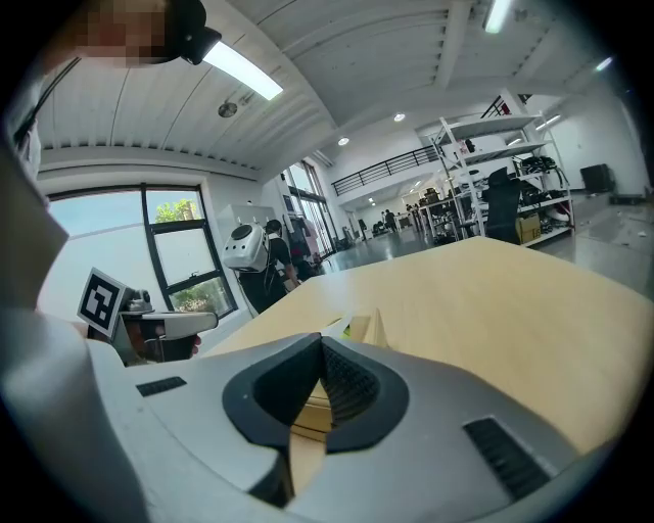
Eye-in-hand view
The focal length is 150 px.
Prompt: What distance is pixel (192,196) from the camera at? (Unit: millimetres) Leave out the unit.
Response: 1927

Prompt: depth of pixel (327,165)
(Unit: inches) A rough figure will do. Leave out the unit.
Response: 174

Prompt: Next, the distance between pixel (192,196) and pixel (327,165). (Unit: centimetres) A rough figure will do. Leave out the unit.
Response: 386

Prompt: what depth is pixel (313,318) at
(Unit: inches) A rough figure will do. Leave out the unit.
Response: 18

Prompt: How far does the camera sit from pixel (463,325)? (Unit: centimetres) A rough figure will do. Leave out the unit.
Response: 21

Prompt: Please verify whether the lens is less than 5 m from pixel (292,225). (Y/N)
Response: Y.

